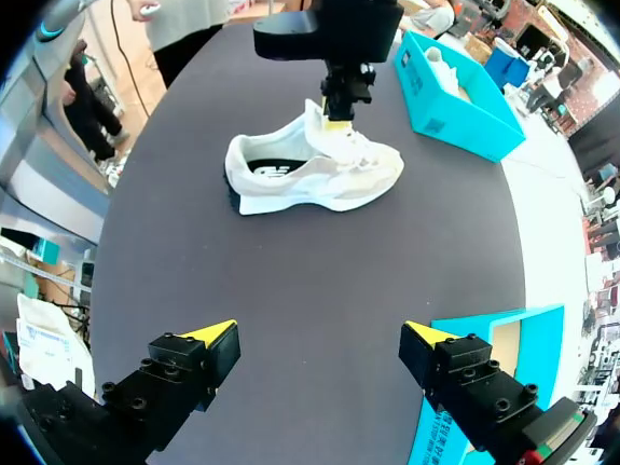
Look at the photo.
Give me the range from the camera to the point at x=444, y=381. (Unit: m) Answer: 0.06
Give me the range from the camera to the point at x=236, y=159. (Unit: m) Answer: 0.26
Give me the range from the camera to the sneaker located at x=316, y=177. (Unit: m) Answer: 0.29
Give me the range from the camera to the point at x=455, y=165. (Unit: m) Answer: 0.44
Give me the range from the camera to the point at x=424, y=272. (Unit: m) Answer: 0.35
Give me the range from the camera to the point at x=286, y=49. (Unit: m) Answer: 0.13
